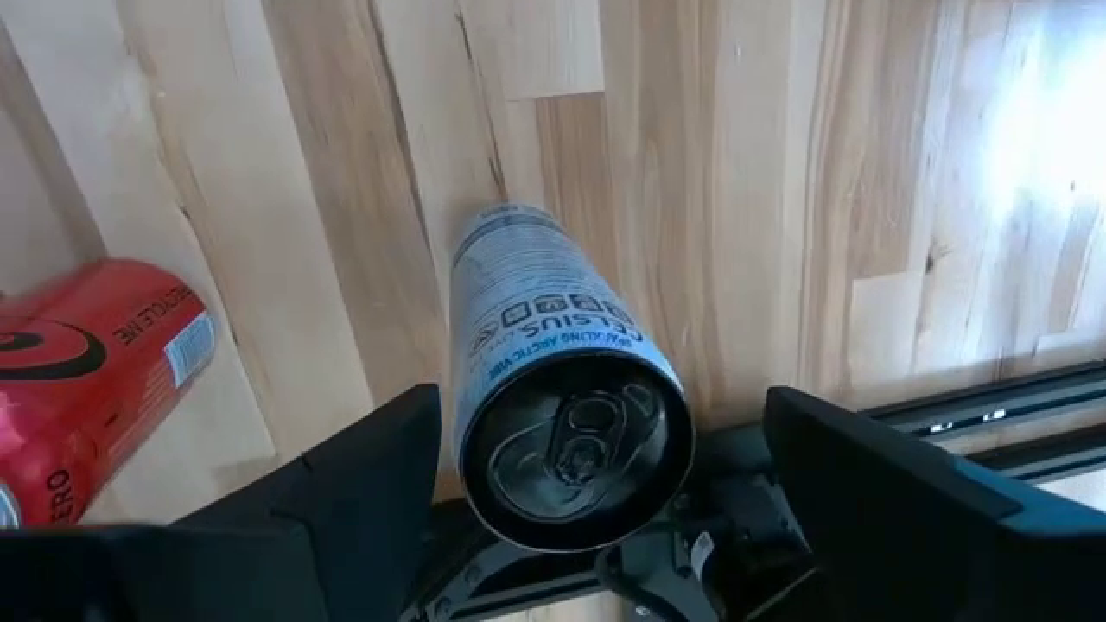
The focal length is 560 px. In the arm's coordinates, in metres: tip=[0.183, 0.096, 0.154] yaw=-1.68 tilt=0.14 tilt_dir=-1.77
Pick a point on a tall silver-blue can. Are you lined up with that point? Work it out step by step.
Tall silver-blue can: pixel (553, 374)
Going straight down, the gripper lands at: (605, 374)
Gap right in the picture: about -0.011 m
Gap up in the picture: about 0.001 m
Picture right, in the arm's axes = (cos(yaw), sin(yaw)) = (cos(-1.68), sin(-1.68)) = (-0.109, -0.994)
Picture up, in the arm's axes = (-sin(yaw), cos(yaw)) = (0.994, -0.109)
Move = gap right * picture right + gap up * picture up = -0.011 * (-0.109, -0.994) + 0.001 * (0.994, -0.109) = (0.002, 0.011) m
New position = tip + move = (0.183, 0.096) + (0.002, 0.011) = (0.185, 0.107) m
Distance to move = sqrt(0.002^2 + 0.011^2) = 0.011 m
Lined up (within 0.02 m)? 0.011 < 0.02, so yes
